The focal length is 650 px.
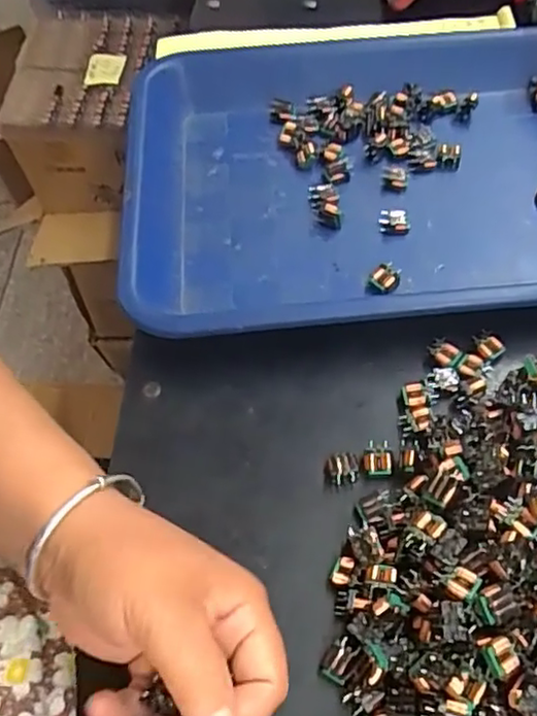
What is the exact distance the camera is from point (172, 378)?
15.86 inches

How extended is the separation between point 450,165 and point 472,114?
5.0cm

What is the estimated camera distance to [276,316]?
0.38 metres

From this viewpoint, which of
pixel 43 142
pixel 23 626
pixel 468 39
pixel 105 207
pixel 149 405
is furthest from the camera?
pixel 105 207

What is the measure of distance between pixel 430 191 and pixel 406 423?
18.5cm

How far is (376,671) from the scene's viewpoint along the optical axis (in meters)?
0.27

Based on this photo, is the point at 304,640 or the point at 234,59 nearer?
the point at 304,640

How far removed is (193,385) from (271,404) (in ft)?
0.16

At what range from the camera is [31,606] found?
30.8cm

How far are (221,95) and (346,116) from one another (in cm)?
9.5

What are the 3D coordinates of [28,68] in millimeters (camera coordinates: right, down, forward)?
(-297, -360, 918)

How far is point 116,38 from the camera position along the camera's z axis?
3.118ft

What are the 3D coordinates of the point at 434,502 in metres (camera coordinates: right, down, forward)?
(0.081, 0.071, 0.302)

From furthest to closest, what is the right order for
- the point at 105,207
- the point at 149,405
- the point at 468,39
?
1. the point at 105,207
2. the point at 468,39
3. the point at 149,405

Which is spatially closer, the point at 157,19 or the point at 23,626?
the point at 23,626

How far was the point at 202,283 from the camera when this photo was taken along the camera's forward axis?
0.43 meters

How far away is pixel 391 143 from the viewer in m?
0.47

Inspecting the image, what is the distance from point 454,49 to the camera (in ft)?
1.63

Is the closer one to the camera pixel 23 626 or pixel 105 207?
pixel 23 626

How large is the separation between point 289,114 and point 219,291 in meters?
0.17

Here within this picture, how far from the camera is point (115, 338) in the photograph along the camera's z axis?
110.4 centimetres

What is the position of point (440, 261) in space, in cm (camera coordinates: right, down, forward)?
(11.5, -6.1, 42.8)

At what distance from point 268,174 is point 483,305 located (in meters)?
0.20
